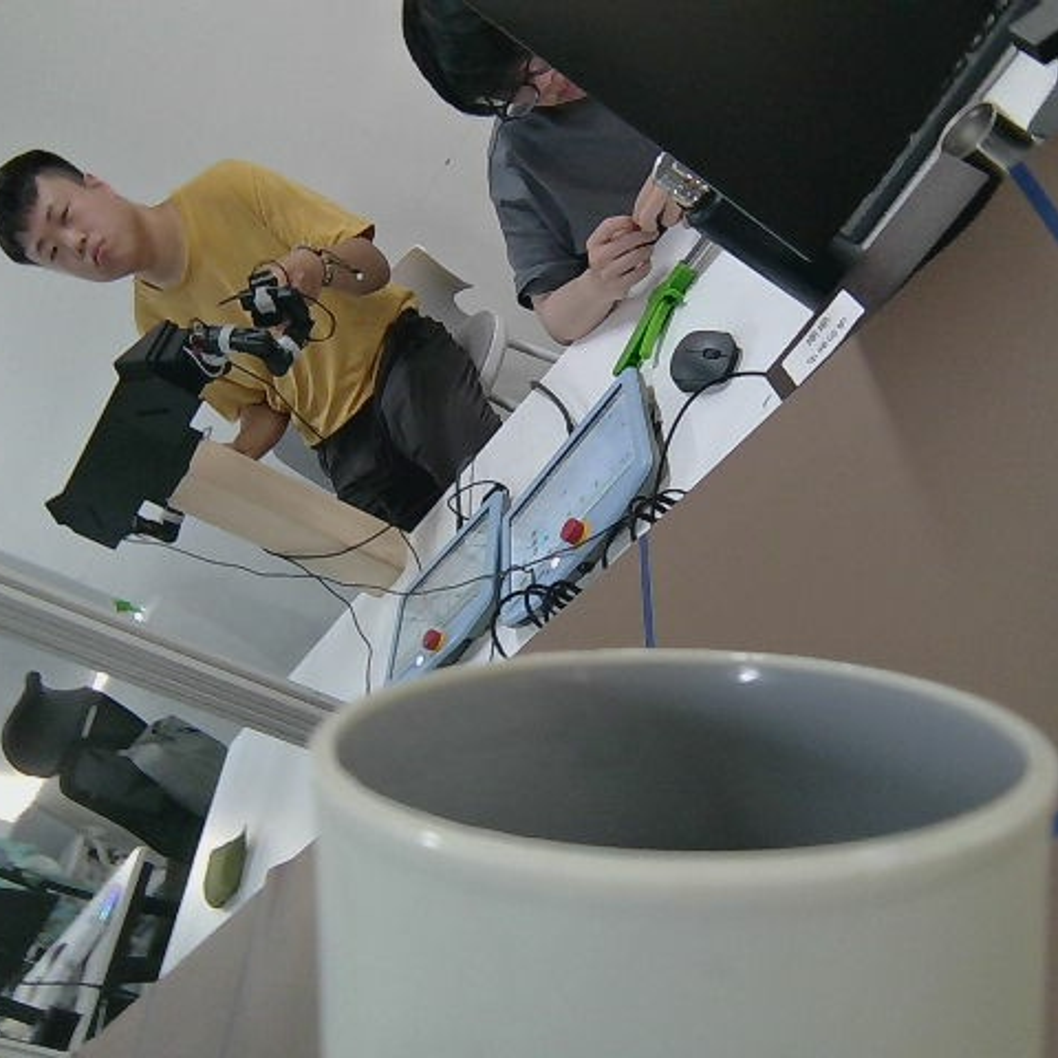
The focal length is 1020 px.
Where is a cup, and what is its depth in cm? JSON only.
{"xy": [605, 854], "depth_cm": 8.1}
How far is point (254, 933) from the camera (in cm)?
128.1
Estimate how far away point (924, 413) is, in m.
0.64
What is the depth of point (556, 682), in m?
0.15
